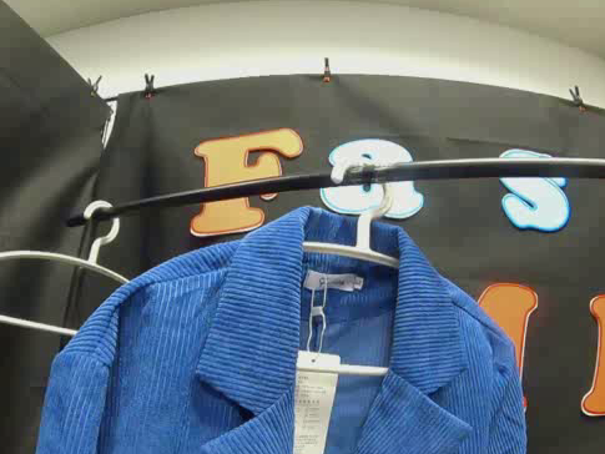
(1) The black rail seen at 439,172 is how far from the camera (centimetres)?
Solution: approx. 31.4 cm
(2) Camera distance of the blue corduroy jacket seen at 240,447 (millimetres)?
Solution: approx. 201 mm
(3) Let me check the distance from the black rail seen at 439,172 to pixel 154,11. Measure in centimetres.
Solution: approx. 230.8 cm
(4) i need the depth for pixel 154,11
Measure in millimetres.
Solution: approx. 1904 mm
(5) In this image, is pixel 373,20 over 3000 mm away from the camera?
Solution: no
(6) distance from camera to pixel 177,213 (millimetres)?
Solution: approx. 905 mm
